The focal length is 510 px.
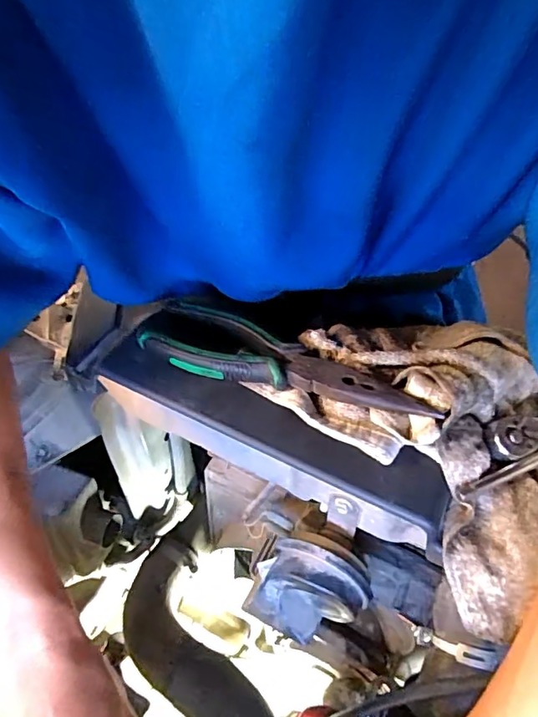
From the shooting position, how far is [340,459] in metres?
0.299

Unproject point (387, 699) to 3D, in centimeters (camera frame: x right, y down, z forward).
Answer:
(8.8, 25.4, 37.9)

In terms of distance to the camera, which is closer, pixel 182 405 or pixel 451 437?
pixel 451 437

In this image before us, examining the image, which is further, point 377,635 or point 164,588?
point 164,588

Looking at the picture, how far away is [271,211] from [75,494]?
0.410 metres

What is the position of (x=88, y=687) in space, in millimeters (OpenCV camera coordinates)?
(-98, 179, 277)

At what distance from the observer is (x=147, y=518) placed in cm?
60.9

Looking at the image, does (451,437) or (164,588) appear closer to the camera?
(451,437)

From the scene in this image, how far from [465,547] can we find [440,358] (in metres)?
0.107

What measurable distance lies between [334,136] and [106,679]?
0.308 meters

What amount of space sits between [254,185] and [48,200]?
0.102 metres

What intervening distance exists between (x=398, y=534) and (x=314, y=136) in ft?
0.875

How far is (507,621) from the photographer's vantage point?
26.6 cm

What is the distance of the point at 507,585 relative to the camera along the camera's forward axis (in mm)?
262

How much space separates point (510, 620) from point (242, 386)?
19.6 cm

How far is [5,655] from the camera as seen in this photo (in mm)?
276

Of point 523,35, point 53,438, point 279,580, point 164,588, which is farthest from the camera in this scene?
point 164,588

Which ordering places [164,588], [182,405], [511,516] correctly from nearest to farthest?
[511,516]
[182,405]
[164,588]

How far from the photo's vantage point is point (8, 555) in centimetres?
27.5

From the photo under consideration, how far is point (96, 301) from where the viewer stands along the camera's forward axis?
16.05 inches

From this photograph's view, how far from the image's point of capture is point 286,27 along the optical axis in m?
0.165

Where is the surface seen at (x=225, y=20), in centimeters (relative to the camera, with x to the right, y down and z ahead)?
(-1.5, -11.6, 17.4)

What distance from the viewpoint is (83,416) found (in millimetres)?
481
